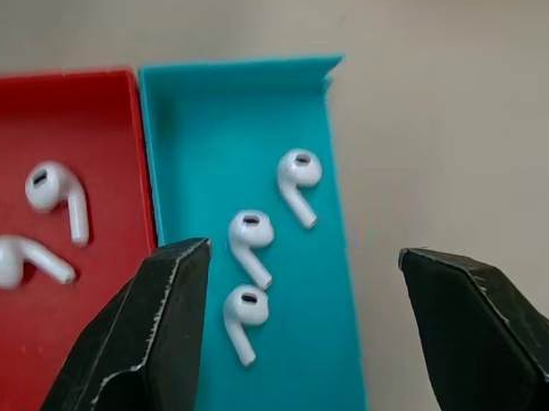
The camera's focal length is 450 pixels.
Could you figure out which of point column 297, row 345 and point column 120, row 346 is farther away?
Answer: point column 297, row 345
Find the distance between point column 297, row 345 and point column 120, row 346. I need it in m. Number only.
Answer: 0.120
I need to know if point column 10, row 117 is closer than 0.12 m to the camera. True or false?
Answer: false
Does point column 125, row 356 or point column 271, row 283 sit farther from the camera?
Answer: point column 271, row 283
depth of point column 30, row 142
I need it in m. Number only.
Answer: 0.165
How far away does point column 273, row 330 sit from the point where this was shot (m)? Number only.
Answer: 0.172
